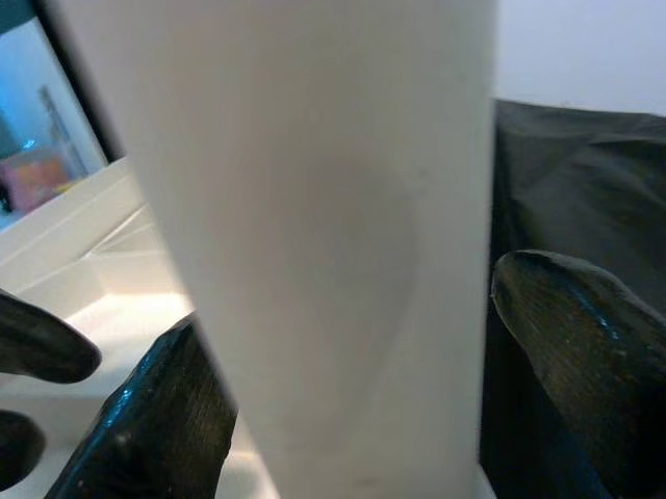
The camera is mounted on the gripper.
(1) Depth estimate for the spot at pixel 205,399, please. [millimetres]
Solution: 69mm
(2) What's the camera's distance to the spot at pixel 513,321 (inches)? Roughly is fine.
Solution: 3in
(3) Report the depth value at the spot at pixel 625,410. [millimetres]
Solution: 61mm
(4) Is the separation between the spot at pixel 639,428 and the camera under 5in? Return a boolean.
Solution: true
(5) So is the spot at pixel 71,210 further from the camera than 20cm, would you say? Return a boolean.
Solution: true
